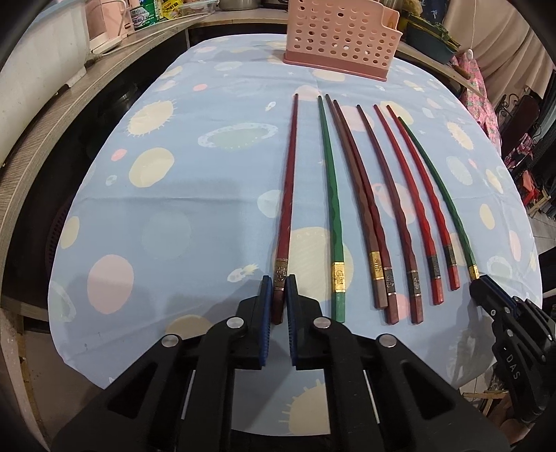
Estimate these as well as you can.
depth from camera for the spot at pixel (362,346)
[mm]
64
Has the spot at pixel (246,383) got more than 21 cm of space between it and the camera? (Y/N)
N
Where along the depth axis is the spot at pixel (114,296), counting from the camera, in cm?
11.5
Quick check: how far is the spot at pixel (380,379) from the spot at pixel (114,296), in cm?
16.6
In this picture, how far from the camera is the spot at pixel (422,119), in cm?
23.3
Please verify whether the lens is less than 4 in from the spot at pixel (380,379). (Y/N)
Y
